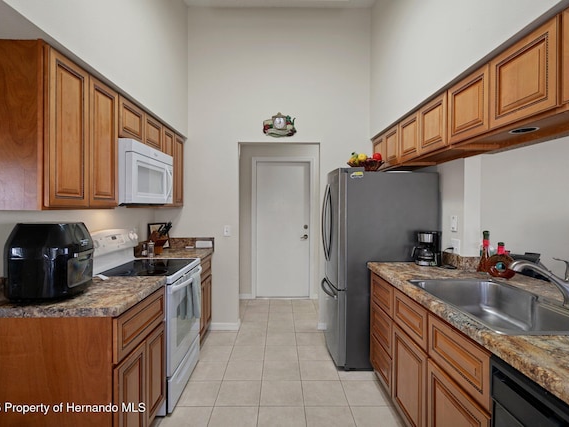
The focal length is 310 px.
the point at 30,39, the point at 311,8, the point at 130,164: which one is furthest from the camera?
the point at 311,8

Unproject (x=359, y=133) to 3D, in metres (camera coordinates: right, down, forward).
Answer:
(0.84, -0.89, 3.47)

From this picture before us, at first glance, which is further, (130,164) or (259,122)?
(259,122)

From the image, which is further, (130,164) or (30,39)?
(130,164)

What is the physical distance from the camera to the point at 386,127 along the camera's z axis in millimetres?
2939

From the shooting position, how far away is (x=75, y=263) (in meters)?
1.50

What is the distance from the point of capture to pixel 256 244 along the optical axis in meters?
4.55

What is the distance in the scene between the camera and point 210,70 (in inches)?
135

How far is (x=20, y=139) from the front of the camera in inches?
55.8

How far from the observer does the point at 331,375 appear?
2.52m

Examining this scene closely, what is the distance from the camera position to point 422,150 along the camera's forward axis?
2.23 m

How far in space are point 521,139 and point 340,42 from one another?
2.37 meters

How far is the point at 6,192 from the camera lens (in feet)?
4.65

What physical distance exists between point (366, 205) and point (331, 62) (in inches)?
73.0

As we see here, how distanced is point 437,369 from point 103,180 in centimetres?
208

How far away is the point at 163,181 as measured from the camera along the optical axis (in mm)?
2608

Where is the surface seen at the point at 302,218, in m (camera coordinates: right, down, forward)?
(0.26, 0.07, 4.56)

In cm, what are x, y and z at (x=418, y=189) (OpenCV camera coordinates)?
(110, -20, 255)

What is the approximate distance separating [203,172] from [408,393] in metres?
2.77

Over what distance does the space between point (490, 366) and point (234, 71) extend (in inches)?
133

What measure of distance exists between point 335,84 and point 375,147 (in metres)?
0.83

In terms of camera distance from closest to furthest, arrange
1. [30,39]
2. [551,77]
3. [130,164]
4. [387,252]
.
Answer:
[551,77] → [30,39] → [130,164] → [387,252]
